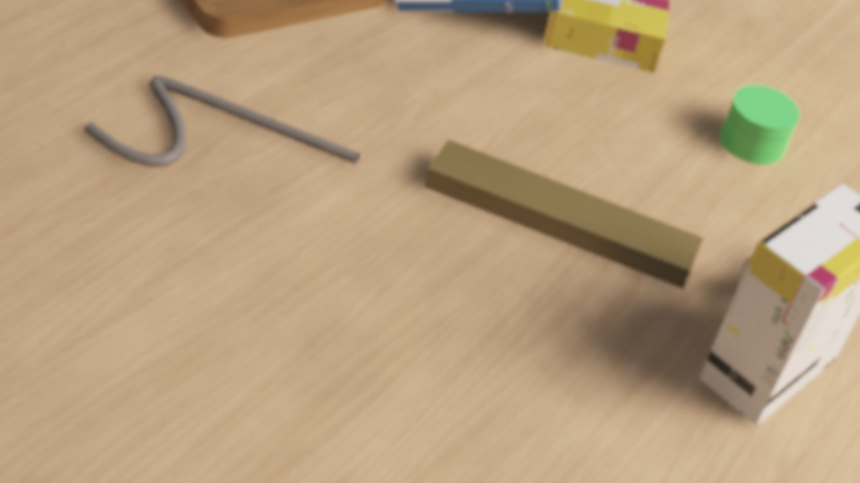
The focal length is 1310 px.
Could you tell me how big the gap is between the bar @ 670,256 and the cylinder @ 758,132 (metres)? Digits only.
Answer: 0.083
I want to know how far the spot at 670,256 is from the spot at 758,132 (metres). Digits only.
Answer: 0.105
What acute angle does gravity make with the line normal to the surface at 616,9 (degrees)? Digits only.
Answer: 0
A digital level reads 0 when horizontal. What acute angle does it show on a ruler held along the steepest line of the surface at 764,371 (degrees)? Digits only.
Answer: 90
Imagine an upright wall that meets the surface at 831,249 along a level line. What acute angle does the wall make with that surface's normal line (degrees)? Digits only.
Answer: 0
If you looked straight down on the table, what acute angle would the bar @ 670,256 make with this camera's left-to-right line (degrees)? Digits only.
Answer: 23
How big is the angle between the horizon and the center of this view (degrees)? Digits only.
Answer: 44
